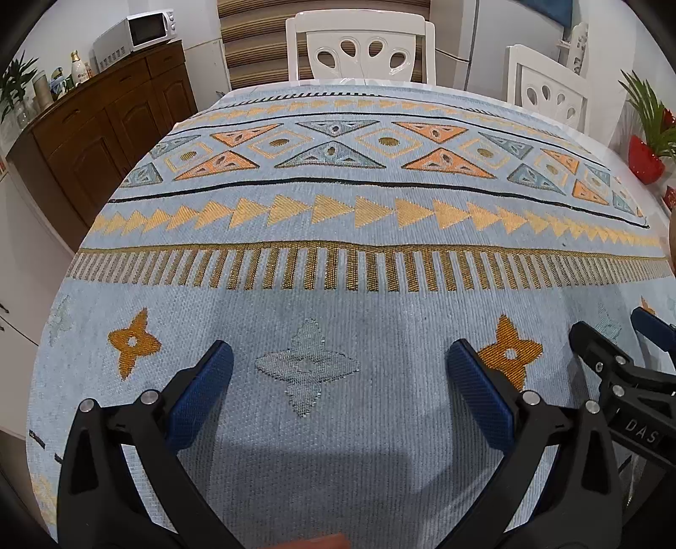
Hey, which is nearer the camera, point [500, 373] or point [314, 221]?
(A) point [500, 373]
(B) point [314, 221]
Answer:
(A) point [500, 373]
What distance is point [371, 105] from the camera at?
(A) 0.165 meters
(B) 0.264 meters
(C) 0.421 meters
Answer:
(B) 0.264 meters
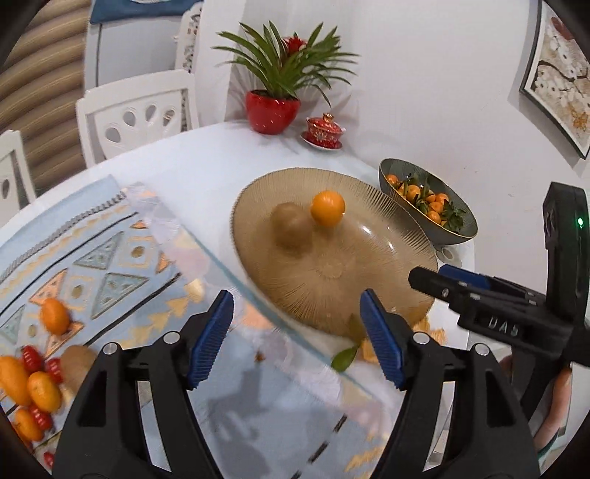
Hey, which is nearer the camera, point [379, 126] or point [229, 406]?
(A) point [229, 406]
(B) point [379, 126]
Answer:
(A) point [229, 406]
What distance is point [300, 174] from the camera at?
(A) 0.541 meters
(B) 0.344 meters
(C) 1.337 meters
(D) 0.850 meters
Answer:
(B) 0.344 meters
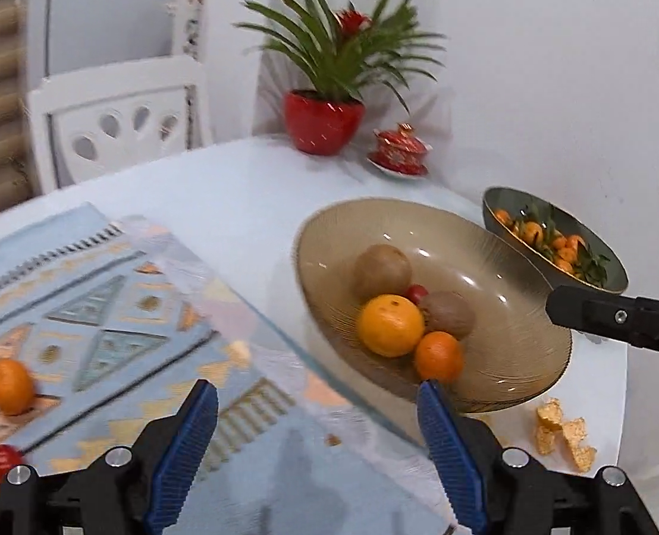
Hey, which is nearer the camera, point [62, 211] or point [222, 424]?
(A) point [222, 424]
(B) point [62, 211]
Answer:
(A) point [222, 424]
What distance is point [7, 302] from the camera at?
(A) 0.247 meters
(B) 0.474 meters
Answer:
(A) 0.247 meters
